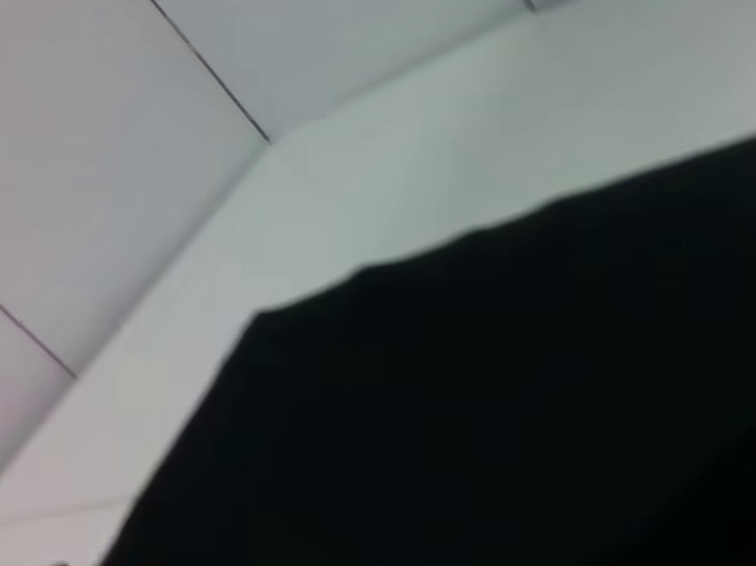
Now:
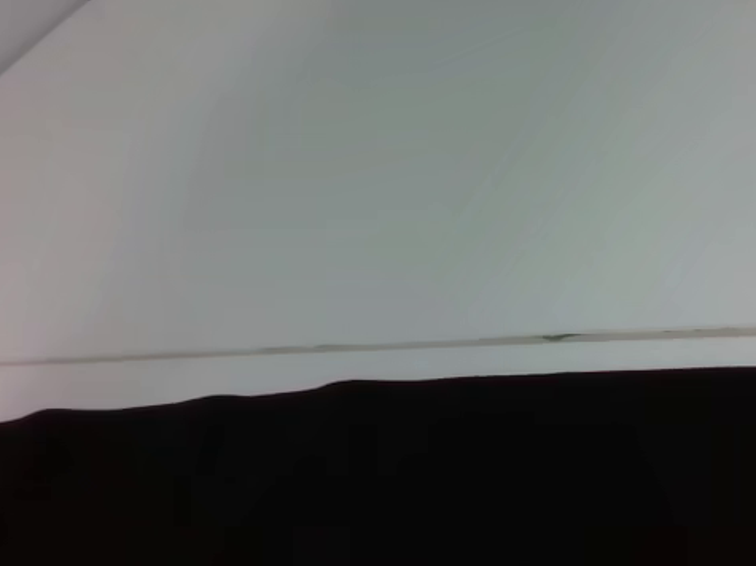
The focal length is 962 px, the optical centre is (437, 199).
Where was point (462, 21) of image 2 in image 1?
[611, 101]
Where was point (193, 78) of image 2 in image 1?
[372, 198]
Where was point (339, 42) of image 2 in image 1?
[499, 141]
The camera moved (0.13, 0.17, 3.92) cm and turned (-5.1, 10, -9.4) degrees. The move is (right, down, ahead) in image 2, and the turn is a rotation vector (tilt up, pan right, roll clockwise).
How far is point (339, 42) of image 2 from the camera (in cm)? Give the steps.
In image 1: (499, 141)
Lens distortion: small
Corrected for the turn = (499, 141) rotated by (5.1, -10, 9.4) degrees = (347, 51)
Disparity in y = 51 − 42 = 9 px, too small to triangulate
Estimated depth ≈ 72.6 cm
